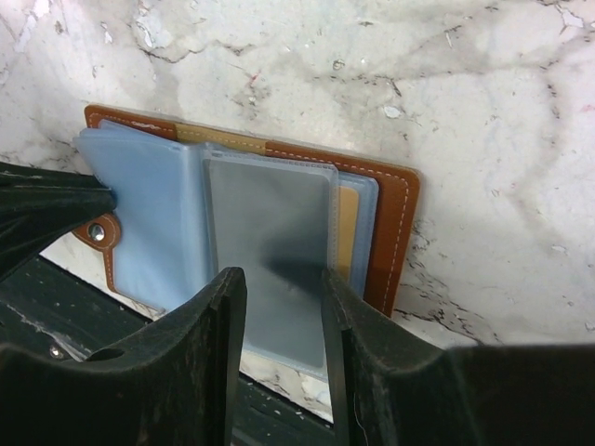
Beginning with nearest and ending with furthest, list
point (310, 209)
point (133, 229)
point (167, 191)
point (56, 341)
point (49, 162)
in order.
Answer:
point (310, 209) → point (167, 191) → point (133, 229) → point (49, 162) → point (56, 341)

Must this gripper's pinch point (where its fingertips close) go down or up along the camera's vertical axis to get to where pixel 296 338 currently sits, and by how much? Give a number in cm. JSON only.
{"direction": "down", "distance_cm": 3.1}

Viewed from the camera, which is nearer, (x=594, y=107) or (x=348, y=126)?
(x=594, y=107)

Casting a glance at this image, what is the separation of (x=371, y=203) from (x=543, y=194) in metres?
0.051

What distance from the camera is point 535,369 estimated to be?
3.2cm

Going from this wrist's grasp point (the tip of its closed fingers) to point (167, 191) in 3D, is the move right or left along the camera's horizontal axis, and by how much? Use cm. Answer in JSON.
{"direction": "left", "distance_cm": 5.0}

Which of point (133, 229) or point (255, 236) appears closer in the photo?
point (255, 236)

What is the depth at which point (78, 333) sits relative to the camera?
11.09 inches

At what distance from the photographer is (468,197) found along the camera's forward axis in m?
0.128

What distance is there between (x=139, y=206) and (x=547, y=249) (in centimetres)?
16.3

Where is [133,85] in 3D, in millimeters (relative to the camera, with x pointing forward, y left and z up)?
(174, 71, 59)

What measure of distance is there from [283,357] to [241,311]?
5.7 cm

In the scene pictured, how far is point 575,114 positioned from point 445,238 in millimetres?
51

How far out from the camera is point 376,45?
12.4 centimetres

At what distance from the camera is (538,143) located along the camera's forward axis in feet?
0.374

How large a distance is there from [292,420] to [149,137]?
0.158 meters

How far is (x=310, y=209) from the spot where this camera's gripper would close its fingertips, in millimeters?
27

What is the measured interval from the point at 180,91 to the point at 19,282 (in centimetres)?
22.5

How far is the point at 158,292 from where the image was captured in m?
0.207

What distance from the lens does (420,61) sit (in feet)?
0.394

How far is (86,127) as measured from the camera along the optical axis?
7.78 inches

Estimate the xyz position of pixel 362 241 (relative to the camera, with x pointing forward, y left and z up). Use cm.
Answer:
(14.5, -2.3, -0.7)

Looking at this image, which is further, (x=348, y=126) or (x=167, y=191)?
(x=167, y=191)

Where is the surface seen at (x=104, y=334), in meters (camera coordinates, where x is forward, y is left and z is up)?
(0.267, 0.129, -0.074)

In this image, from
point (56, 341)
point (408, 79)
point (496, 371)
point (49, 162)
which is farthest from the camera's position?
point (56, 341)

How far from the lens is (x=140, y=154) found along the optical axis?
171 millimetres

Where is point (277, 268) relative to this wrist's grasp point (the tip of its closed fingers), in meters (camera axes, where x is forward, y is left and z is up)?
(0.017, 0.003, 0.001)
